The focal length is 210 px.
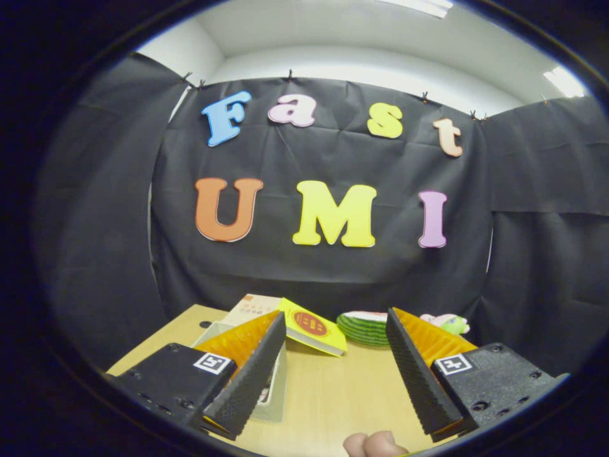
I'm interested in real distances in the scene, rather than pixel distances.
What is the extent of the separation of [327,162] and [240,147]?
1.435 feet

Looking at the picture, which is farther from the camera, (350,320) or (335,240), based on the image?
(335,240)

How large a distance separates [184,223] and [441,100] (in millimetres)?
1722

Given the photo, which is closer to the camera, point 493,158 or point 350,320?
point 350,320

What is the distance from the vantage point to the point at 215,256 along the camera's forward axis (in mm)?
895

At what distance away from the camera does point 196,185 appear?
3.010ft

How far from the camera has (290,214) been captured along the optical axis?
910 mm

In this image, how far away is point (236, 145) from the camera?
93.2 centimetres

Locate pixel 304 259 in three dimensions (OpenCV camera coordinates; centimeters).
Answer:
(-0.3, 15.6, 89.4)

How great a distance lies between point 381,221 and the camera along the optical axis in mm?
897

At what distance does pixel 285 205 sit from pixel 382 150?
569 mm

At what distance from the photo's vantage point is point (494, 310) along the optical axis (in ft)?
2.251

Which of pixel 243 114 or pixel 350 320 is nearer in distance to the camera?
pixel 350 320

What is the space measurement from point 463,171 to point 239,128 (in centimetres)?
122.9

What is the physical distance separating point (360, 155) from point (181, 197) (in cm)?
90.8

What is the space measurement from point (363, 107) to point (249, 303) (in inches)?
47.72

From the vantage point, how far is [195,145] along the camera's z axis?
92.9 cm

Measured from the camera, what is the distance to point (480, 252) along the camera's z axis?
828 mm

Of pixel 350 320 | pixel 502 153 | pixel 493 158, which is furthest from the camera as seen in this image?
pixel 493 158

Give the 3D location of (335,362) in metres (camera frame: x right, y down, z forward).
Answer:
(0.079, 0.476, 0.513)

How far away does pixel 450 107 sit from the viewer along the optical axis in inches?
34.68

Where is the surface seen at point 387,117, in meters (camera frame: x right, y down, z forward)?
(0.424, -0.710, 0.919)

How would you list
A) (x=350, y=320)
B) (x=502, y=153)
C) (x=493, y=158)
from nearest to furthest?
(x=350, y=320)
(x=502, y=153)
(x=493, y=158)
